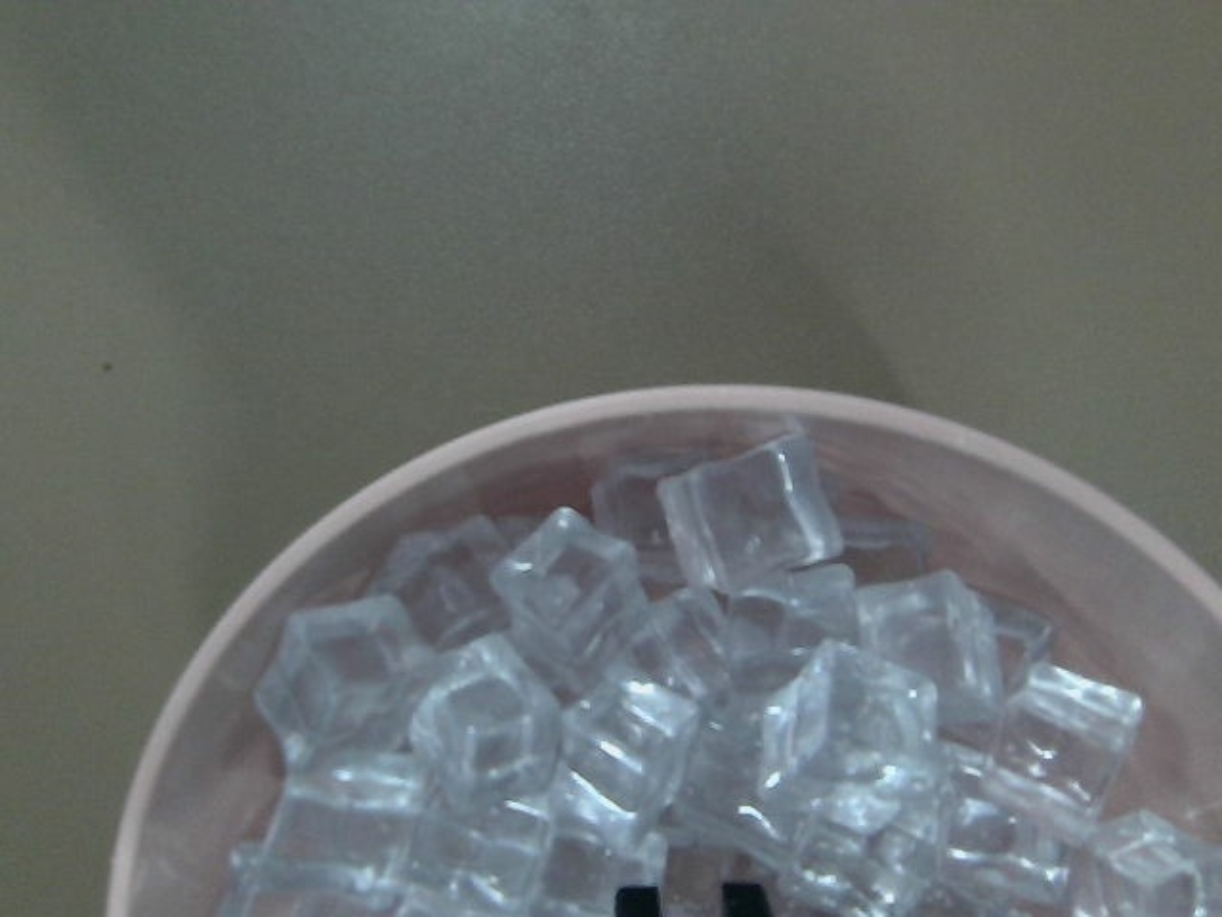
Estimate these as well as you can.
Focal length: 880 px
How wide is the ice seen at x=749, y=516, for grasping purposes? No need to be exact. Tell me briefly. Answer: Maybe 0.03 meters.
